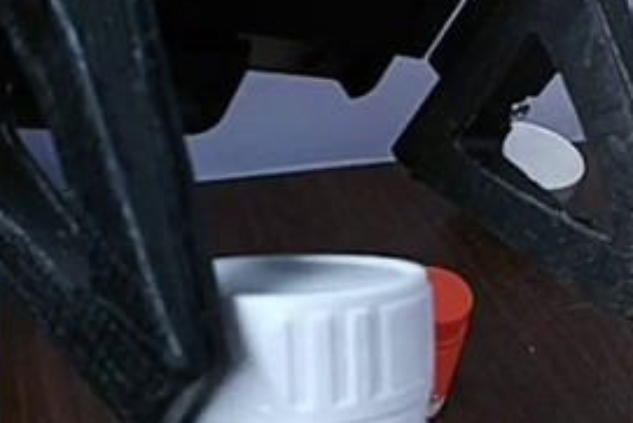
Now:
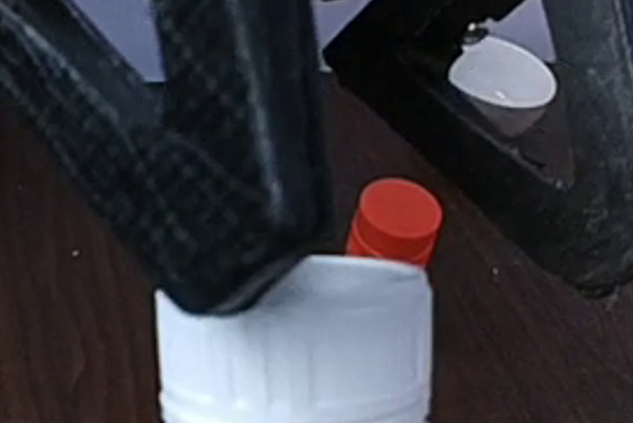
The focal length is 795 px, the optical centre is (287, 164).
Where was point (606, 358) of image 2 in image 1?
out of view
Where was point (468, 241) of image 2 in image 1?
[504, 322]
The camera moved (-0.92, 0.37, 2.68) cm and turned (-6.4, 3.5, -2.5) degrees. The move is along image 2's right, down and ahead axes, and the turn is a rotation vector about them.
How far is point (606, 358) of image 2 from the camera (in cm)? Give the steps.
Same point in image 1: out of view, so can't triangulate
Estimated depth ≈ 54.4 cm
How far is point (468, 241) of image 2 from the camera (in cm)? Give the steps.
Same point in image 1: (504, 322)
Lens distortion: too large to triangulate
Estimated depth ≈ 62.0 cm
